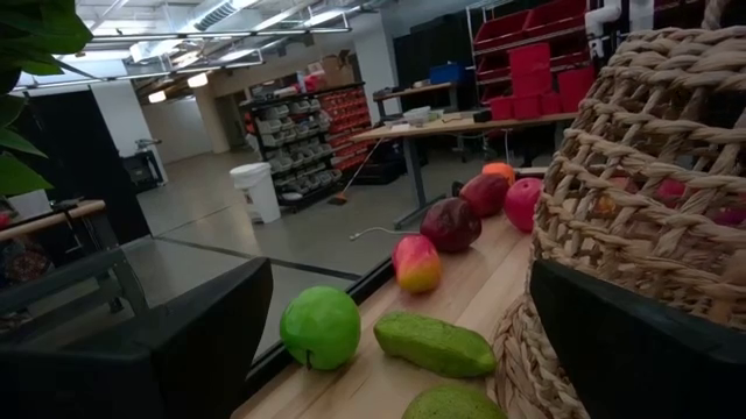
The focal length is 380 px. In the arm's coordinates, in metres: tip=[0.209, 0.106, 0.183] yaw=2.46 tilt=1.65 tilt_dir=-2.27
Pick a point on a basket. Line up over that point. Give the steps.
Basket: pixel (646, 234)
Spot straight below the gripper: below the image
Offset right in the image ≈ 0.107 m
Offset up in the image ≈ 0.057 m
Image right, in the arm's axes = (cos(yaw), sin(yaw)) = (cos(2.46), sin(2.46)) = (-0.777, 0.630)
Image up, in the arm's axes = (-sin(yaw), cos(yaw)) = (-0.630, -0.777)
Move = offset right × image right + offset up × image up = 0.107 × (-0.777, 0.630) + 0.057 × (-0.630, -0.777) = (-0.119, 0.023) m
Target = tip + move = (0.209, 0.106) + (-0.119, 0.023) = (0.090, 0.129) m
Length of the move = √((-0.119)² + 0.023²) = 0.121 m
Already lined up (within 0.02 m)? 0.121 ≥ 0.02, so no
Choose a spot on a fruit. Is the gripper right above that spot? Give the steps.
Fruit: pixel (449, 349)
Spot straight below the gripper: below the image
Offset right in the image ≈ 0.025 m
Offset up in the image ≈ 0.184 m
Image right, in the arm's axes = (cos(yaw), sin(yaw)) = (cos(2.46), sin(2.46)) = (-0.777, 0.630)
Image up, in the arm's axes = (-sin(yaw), cos(yaw)) = (-0.630, -0.777)
Move = offset right × image right + offset up × image up = 0.025 × (-0.777, 0.630) + 0.184 × (-0.630, -0.777) = (-0.135, -0.127) m
Target = tip + move = (0.209, 0.106) + (-0.135, -0.127) = (0.074, -0.021) m
Length of the move = √((-0.135)² + (-0.127)²) = 0.185 m
Lined up (within 0.02 m)? 0.185 ≥ 0.02, so no
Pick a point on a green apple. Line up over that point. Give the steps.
Green apple: pixel (319, 324)
Spot straight below the gripper: below the image
Offset right in the image ≈ -0.091 m
Offset up in the image ≈ 0.220 m
Image right, in the arm's axes = (cos(yaw), sin(yaw)) = (cos(2.46), sin(2.46)) = (-0.777, 0.630)
Image up, in the arm's axes = (-sin(yaw), cos(yaw)) = (-0.630, -0.777)
Move = offset right × image right + offset up × image up = -0.091 × (-0.777, 0.630) + 0.220 × (-0.630, -0.777) = (-0.068, -0.228) m
Target = tip + move = (0.209, 0.106) + (-0.068, -0.228) = (0.141, -0.122) m
Length of the move = √((-0.068)² + (-0.228)²) = 0.238 m
Already lined up (within 0.02 m)? 0.238 ≥ 0.02, so no
